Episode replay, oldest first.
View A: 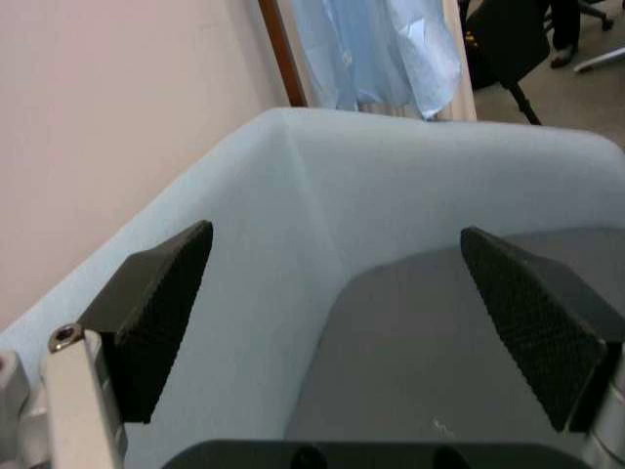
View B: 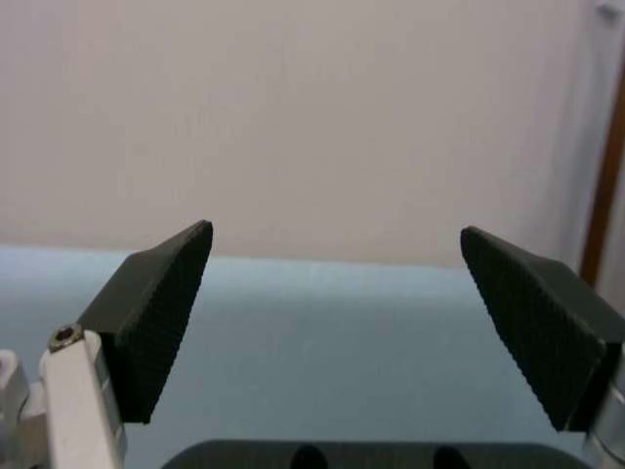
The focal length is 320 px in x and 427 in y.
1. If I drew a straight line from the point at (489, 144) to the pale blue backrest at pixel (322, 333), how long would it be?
53.1 cm.
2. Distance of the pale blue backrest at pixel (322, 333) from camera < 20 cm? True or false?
False.
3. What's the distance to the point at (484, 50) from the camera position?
70.6 cm.
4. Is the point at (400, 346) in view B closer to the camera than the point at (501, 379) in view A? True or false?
False.
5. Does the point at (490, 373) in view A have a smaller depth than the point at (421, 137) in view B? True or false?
True.
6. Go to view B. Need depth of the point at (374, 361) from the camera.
58.1 cm.
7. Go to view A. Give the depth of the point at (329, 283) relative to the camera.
77.7 cm.
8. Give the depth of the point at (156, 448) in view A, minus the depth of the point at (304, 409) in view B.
-15.1 cm.
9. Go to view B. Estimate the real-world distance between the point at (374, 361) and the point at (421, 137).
39.0 cm.
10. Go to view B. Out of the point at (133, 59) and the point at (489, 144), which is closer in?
The point at (133, 59).
